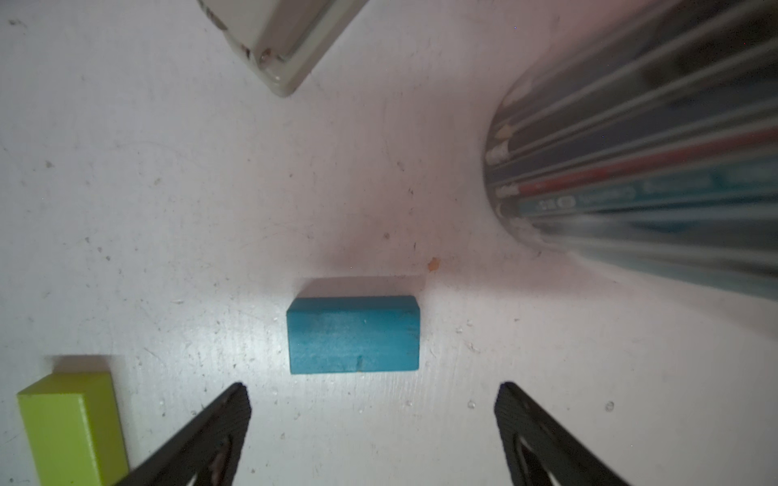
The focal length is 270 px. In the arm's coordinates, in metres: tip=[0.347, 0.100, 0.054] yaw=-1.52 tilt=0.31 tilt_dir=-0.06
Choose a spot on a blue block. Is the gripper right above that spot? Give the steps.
Blue block: pixel (353, 334)
Spot straight below the gripper: (377, 350)
Error right in the picture ~ -0.011 m
Error up in the picture ~ 0.008 m
Picture right, in the arm's axes = (cos(yaw), sin(yaw)) = (cos(-1.52), sin(-1.52)) = (0.051, -0.999)
Picture up, in the arm's axes = (-sin(yaw), cos(yaw)) = (0.999, 0.051)
Move = error right * picture right + error up * picture up = -0.011 * (0.051, -0.999) + 0.008 * (0.999, 0.051) = (0.007, 0.011) m
Goal = tip + move = (0.347, 0.100) + (0.007, 0.011) = (0.354, 0.111) m
Distance to move = sqrt(0.007**2 + 0.011**2) = 0.013 m
Lined up (within 0.02 m)? 0.013 < 0.02, so yes
